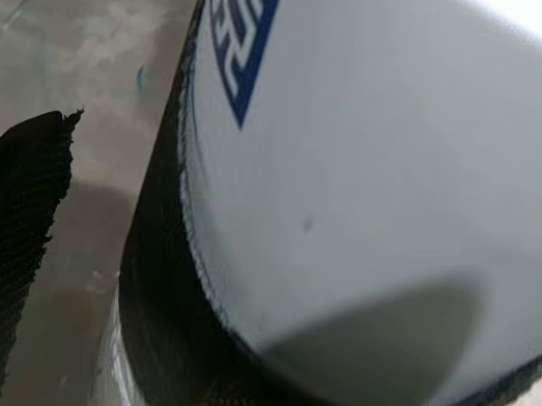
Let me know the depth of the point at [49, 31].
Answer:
319 mm.
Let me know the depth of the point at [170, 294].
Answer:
91 mm.
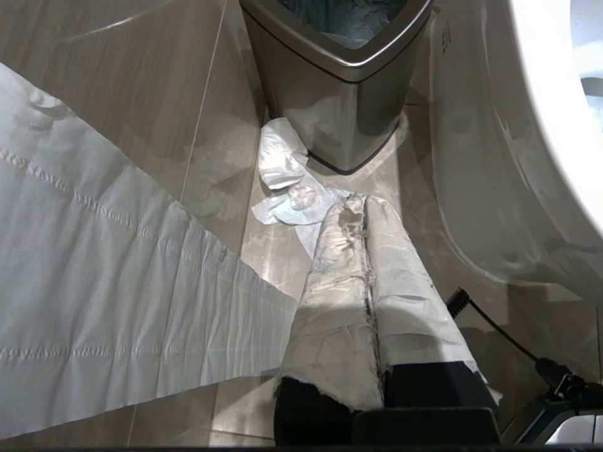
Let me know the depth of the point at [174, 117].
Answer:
432 mm.
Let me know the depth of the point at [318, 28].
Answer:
646 mm.
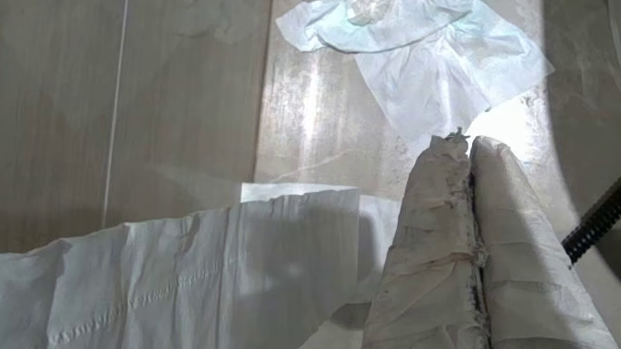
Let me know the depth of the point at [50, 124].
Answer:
308 mm.
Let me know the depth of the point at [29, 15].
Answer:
284 mm.
